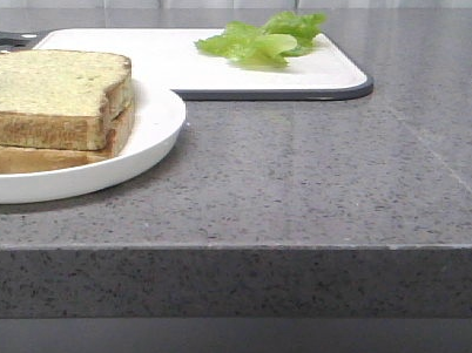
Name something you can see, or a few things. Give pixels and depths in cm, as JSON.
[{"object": "green lettuce leaf", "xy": [287, 34], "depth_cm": 55.1}, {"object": "white round plate", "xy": [159, 117], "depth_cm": 39.8}]
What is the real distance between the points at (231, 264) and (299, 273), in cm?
3.1
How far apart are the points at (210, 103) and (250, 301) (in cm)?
20.6
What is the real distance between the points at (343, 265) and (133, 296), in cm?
9.7
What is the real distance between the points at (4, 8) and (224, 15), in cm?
32.6
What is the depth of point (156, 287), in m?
0.266
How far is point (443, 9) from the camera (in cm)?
86.6
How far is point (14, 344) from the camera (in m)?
0.303
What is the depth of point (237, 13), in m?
0.847
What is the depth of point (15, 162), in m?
0.300
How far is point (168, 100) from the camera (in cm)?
39.7
